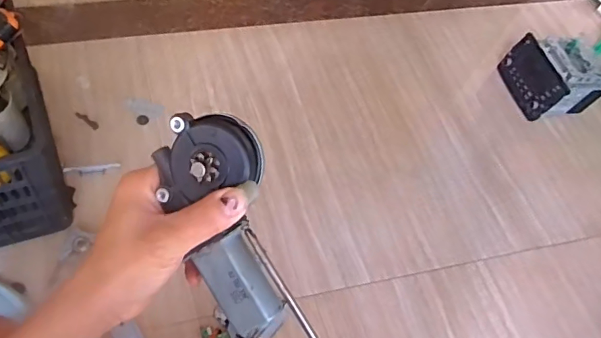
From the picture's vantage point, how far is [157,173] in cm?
30.9

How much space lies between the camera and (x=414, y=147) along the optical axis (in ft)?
3.819

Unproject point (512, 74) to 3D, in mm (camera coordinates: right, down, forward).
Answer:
(507, -224, 1293)

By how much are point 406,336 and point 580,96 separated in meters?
0.703

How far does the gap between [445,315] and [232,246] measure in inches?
30.74

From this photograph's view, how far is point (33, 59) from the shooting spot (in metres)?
1.061

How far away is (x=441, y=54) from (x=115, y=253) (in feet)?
4.097

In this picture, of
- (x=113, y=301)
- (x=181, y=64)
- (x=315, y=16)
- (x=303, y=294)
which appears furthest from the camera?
(x=315, y=16)

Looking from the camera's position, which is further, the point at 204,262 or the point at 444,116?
the point at 444,116

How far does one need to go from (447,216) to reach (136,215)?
904mm

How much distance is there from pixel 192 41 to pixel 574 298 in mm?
1043

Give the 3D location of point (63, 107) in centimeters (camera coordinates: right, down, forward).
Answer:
(-55.1, -14.3, 102.1)

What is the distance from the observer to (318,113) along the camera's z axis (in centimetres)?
117.4

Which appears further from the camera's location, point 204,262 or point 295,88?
point 295,88

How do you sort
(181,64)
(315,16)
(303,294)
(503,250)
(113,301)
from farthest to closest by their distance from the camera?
(315,16) → (181,64) → (503,250) → (303,294) → (113,301)

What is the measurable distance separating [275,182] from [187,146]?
75.5 centimetres

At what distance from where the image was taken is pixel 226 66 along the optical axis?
3.896ft

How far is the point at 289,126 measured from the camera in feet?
3.688

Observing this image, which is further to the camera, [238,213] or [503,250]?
[503,250]

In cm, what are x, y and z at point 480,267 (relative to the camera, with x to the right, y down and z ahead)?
(36.3, 21.0, 102.8)

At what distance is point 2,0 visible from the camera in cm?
80.7

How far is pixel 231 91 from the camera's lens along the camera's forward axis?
1.142 metres

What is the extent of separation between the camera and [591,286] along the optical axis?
104.5 cm
